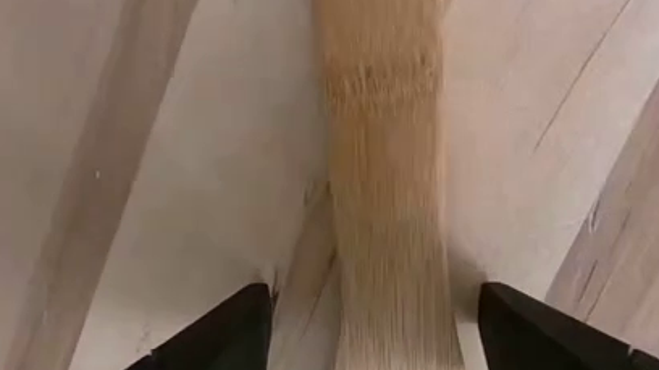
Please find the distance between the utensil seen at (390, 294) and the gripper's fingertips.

Estimated at 0.006 m.

